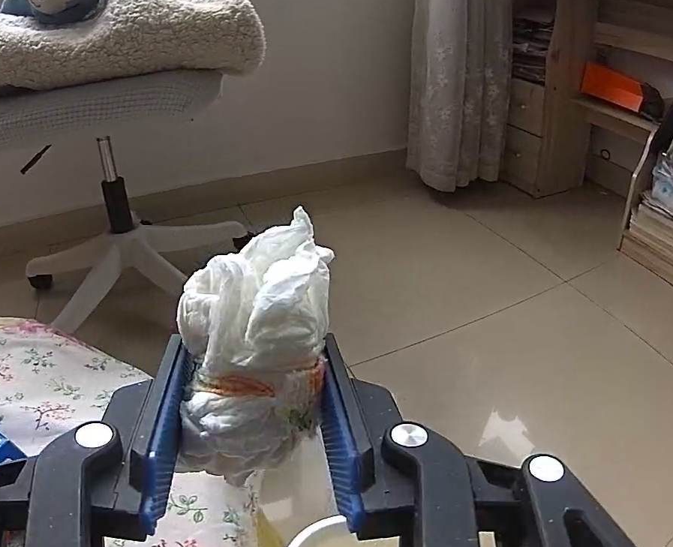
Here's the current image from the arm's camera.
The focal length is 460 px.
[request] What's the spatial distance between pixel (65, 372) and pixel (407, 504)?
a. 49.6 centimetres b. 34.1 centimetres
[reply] a.
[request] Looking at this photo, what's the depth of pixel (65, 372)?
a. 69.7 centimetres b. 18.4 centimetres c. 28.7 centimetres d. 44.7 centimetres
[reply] d.
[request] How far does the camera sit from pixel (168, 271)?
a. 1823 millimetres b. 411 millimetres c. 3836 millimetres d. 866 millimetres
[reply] d.
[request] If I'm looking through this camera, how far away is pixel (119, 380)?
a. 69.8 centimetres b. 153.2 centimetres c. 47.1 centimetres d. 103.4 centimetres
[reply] c.
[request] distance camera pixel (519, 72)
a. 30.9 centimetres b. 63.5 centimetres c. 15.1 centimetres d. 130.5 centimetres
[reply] d.
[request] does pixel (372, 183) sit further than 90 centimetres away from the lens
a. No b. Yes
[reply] b.
